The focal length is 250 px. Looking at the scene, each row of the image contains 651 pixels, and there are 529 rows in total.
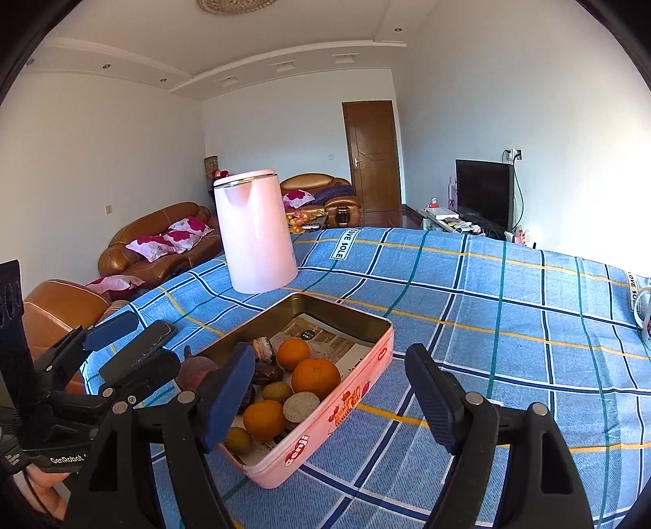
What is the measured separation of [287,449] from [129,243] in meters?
2.617

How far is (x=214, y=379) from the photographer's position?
0.279 feet

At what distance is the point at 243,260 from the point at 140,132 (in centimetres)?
358.8

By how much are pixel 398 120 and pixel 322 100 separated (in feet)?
4.528

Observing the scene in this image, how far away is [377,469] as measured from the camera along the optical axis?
0.494ft

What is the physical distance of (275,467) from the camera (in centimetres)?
13.6

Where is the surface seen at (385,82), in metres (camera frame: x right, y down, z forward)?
(1.002, -3.471, 3.286)

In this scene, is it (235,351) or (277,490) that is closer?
(235,351)

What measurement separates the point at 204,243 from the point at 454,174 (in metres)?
2.752

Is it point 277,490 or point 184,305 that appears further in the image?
point 184,305

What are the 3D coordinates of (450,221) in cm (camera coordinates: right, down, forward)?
(99.3, -48.4, 183.7)

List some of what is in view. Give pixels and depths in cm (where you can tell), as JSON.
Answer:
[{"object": "pink kettle", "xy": [256, 232], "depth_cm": 41.2}, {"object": "mug", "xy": [645, 313]}, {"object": "pink tin box", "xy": [358, 381], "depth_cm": 20.4}, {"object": "black phone", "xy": [138, 346], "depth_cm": 31.0}, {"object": "blue checked tablecloth", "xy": [509, 318], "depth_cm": 28.1}]

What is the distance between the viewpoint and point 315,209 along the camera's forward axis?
10.382 ft

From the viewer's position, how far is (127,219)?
2.248m

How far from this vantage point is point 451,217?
6.340ft

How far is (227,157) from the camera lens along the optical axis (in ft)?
12.616

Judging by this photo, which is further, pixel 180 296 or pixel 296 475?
pixel 180 296

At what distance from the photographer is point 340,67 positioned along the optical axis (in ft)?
10.131
